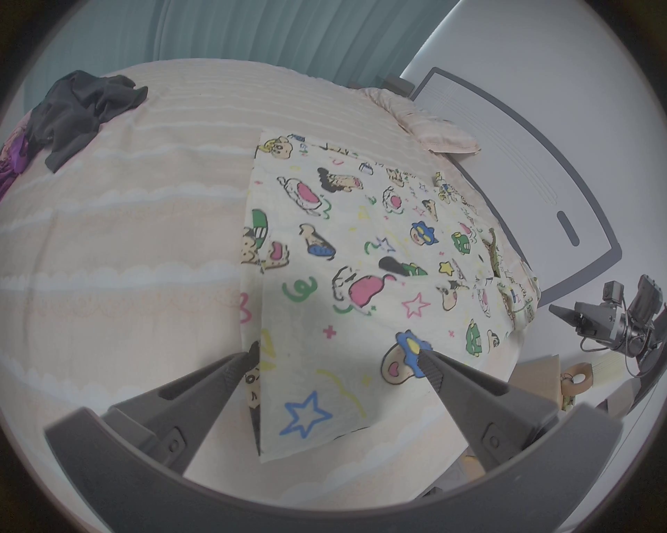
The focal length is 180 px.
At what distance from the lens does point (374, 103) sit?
74.3 cm

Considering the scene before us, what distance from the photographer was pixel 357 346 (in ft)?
0.349

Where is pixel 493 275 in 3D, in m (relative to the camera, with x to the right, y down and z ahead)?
(0.326, 0.017, 0.288)

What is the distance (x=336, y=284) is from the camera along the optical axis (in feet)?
0.427

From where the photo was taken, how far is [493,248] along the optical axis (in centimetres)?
34.8

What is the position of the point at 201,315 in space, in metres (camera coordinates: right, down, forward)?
(-0.079, 0.030, 0.092)

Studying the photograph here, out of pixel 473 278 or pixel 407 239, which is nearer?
pixel 407 239

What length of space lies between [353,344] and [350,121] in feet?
1.677

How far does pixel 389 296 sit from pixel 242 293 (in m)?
0.108

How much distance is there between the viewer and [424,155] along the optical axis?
20.11 inches

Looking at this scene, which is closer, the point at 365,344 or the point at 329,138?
the point at 365,344

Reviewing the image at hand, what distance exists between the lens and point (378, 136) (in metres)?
0.404

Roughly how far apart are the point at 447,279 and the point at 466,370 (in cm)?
15.0

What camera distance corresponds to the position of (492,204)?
2.135 feet

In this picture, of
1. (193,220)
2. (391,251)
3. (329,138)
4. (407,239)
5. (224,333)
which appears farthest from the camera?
(329,138)

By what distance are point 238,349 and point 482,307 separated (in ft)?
0.948

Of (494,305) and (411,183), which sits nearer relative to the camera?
(494,305)

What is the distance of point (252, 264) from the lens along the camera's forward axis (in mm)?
118

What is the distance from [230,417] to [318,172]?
0.242 metres

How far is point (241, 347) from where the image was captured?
0.094 metres

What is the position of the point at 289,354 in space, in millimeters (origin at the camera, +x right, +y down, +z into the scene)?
(-24, 49, 92)

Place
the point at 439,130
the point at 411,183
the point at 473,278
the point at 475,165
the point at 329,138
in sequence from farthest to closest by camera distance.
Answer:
1. the point at 475,165
2. the point at 439,130
3. the point at 411,183
4. the point at 329,138
5. the point at 473,278

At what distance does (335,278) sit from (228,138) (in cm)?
21.7
